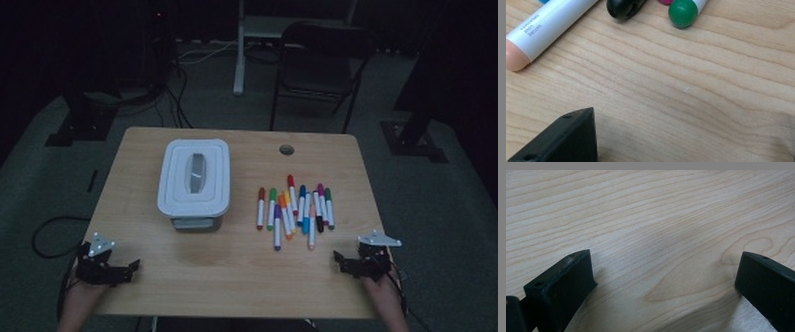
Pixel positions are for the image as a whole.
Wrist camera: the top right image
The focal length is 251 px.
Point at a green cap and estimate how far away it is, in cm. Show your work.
Pixel: (683, 10)
Edge pixels: (672, 23), (693, 2)
Span in the image = √((693 − 672)² + (23 − 2)²) = 30 px
Real span ≈ 1.5 cm
Distance = focal length × real span ÷ span in the image = 251 × 1.5 ÷ 30 = 12.6 cm
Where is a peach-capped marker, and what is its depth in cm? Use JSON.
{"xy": [551, 22], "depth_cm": 12.3}
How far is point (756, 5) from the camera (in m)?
0.14
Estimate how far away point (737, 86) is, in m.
0.12
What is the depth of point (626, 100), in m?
0.12
